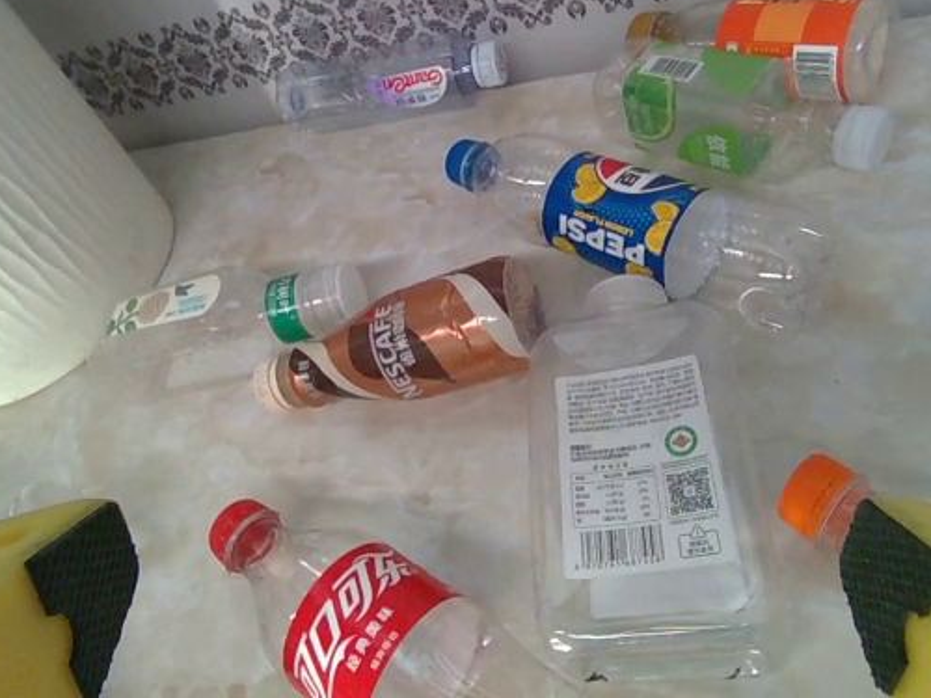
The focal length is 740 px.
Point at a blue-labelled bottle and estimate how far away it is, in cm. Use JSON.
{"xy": [732, 250], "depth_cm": 32.7}
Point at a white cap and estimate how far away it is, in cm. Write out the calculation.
Location: (864, 131)
Opposite edges: (857, 168), (869, 107)
Size in the image = sqrt((869 - 857)^2 + (168 - 107)^2) = 62 px
Actual size ≈ 3.0 cm
Depth = focal length * actual size / size in the image = 740 * 3.0 / 62 = 35.8 cm
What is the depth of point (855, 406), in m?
0.32
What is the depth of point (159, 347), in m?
0.43
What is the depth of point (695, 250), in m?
0.33
